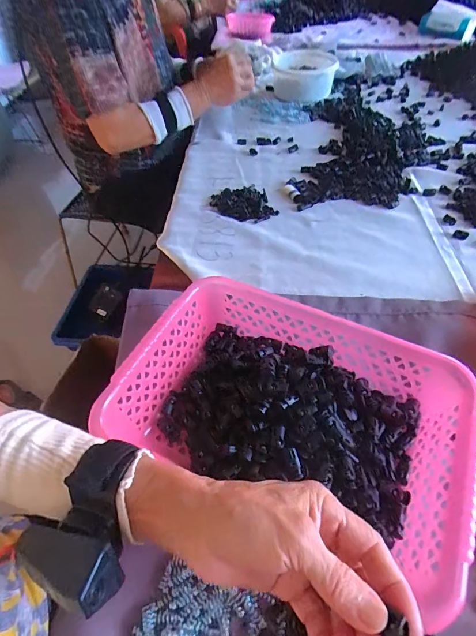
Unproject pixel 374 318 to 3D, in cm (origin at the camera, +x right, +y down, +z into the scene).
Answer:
(18.1, 0.0, 45.5)

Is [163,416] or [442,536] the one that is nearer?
[442,536]

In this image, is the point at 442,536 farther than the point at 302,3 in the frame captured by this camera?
No

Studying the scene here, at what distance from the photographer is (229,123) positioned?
78.5cm

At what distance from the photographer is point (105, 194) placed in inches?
33.16

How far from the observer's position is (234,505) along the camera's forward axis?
194 mm

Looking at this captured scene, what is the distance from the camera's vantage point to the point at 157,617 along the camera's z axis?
0.273 meters

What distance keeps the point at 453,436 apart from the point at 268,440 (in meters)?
0.162

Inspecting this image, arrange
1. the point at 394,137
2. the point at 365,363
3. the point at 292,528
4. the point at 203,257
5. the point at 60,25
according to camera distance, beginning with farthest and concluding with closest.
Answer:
the point at 394,137, the point at 60,25, the point at 203,257, the point at 365,363, the point at 292,528

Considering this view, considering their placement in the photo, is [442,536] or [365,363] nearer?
[442,536]

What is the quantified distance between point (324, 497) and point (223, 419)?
0.154m

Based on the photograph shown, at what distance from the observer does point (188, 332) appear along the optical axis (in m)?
0.400

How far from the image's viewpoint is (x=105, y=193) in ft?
2.757

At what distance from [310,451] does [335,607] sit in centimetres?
13.7

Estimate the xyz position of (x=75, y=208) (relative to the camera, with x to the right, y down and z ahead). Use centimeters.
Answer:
(-42.1, -28.5, 89.2)

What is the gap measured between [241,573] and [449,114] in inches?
39.62

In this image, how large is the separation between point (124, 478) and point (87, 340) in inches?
22.07

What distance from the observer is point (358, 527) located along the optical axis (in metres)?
0.205

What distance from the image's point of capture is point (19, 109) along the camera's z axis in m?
1.800

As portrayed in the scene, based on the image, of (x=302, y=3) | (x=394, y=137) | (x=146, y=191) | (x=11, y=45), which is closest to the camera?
(x=394, y=137)

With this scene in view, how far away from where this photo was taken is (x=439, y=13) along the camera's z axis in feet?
3.655

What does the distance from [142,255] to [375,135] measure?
0.617m

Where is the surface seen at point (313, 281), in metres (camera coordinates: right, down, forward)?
(0.109, -0.052, 0.499)
